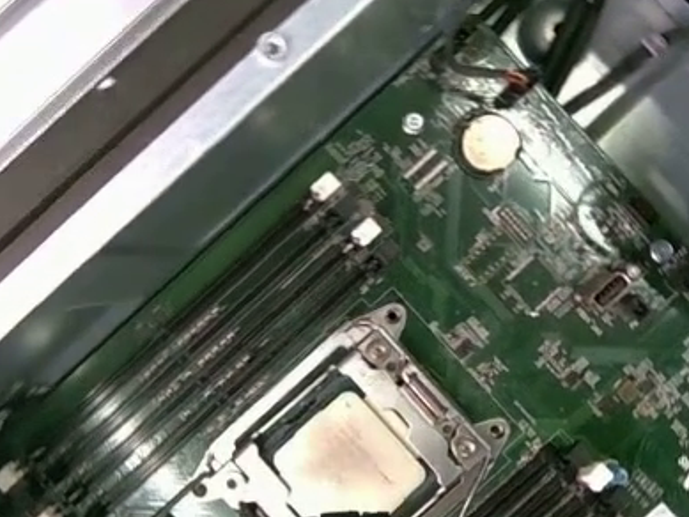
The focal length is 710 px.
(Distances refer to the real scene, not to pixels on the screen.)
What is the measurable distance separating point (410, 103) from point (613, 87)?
8.2 centimetres

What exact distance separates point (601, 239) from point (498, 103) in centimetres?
6.2

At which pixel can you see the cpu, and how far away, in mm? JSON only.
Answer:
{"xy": [348, 457], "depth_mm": 245}

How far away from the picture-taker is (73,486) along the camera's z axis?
0.805 ft

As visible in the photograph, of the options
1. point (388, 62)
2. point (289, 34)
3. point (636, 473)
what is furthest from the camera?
point (636, 473)

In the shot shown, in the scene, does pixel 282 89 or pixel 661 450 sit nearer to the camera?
pixel 282 89

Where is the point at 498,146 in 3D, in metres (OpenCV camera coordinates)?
(0.054, -0.040, 0.250)

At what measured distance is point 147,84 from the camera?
0.102 meters

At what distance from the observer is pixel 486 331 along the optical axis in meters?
0.255

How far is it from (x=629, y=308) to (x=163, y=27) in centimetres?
20.7

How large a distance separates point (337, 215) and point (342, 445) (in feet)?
0.263

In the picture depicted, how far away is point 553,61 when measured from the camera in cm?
26.5

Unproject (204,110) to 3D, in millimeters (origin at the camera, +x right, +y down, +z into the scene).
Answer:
(-21, -22, 103)

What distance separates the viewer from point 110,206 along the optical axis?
10.2 centimetres

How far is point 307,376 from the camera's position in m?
0.249

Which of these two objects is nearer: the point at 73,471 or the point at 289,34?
the point at 289,34

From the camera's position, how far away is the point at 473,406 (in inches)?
10.03

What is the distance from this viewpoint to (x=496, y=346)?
25.5 cm
